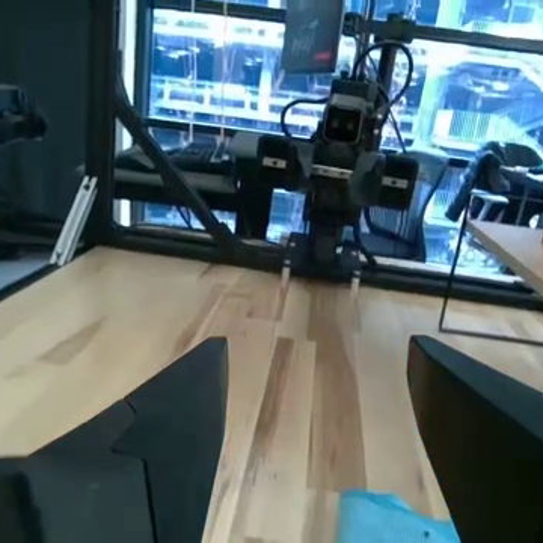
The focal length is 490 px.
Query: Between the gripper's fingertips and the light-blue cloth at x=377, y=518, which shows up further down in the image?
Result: The light-blue cloth at x=377, y=518 is further down in the image.
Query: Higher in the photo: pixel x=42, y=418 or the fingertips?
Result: In the photo, the fingertips appear higher than pixel x=42, y=418.
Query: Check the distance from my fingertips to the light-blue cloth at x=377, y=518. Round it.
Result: Estimated at 0.24 metres.
